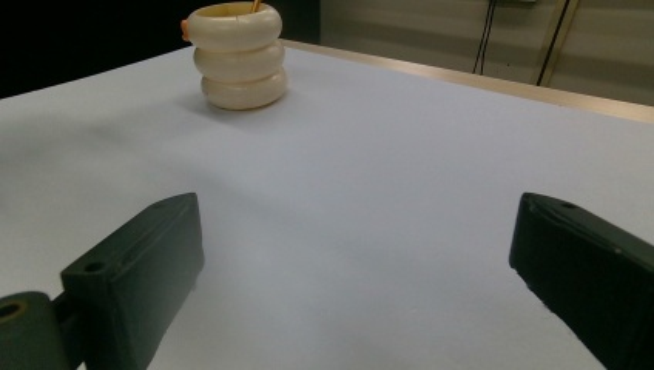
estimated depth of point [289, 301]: 186 mm
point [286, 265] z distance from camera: 206 mm
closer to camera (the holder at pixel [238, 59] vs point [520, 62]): The holder at pixel [238, 59]
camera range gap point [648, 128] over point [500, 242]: 101 mm
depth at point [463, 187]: 258 mm
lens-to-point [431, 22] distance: 1394 mm
